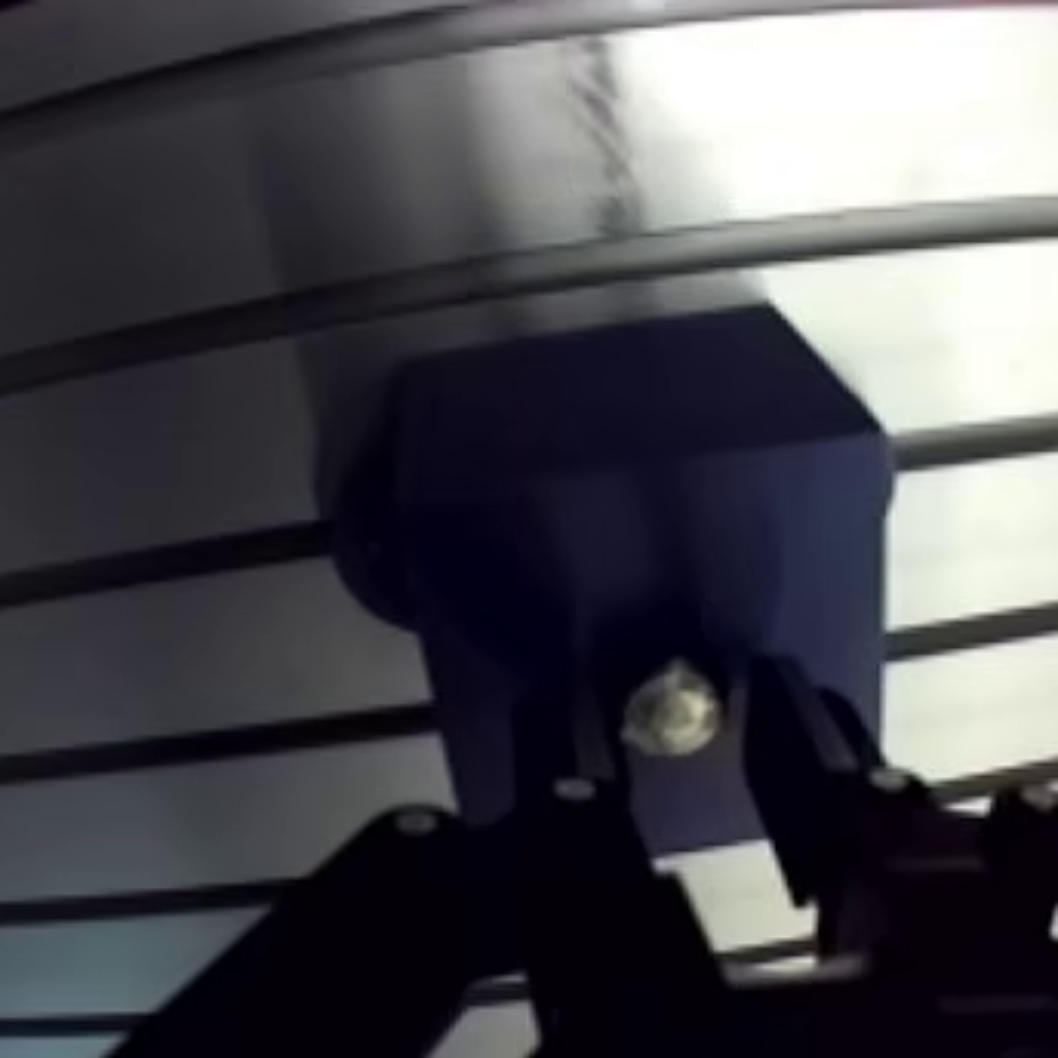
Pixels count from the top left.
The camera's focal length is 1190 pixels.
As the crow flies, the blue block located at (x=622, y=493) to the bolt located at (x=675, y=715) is 1.4 inches.
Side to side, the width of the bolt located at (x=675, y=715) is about 0.6 inches.
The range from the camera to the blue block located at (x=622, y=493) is 6.8 inches.
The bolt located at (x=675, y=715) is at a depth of 7.1 inches.
